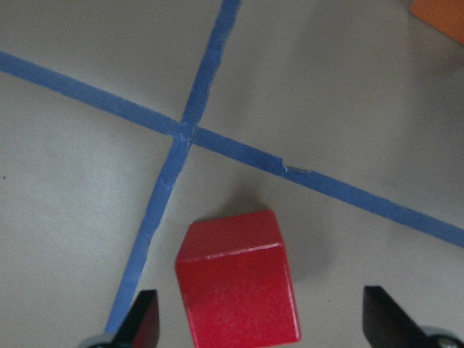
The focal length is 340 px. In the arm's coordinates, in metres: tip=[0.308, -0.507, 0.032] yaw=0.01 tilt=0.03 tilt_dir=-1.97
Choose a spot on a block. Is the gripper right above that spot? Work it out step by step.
Block: at (238, 287)
Where the gripper would land: (258, 295)
Offset right in the image: about -0.009 m
Offset up in the image: about 0.010 m
Image right, in the arm's axes = (cos(yaw), sin(yaw)) = (cos(0.01), sin(0.01)) = (1.000, 0.010)
Image up, in the arm's axes = (-sin(yaw), cos(yaw)) = (-0.010, 1.000)
Move = offset right * image right + offset up * image up = -0.009 * (1.000, 0.010) + 0.010 * (-0.010, 1.000) = (-0.009, 0.010) m
Target = tip + move = (0.308, -0.507) + (-0.009, 0.010) = (0.299, -0.497) m
Length of the move = sqrt((-0.009)^2 + 0.010^2) = 0.013 m
Lined up (within 0.02 m)? 0.013 < 0.02, so yes
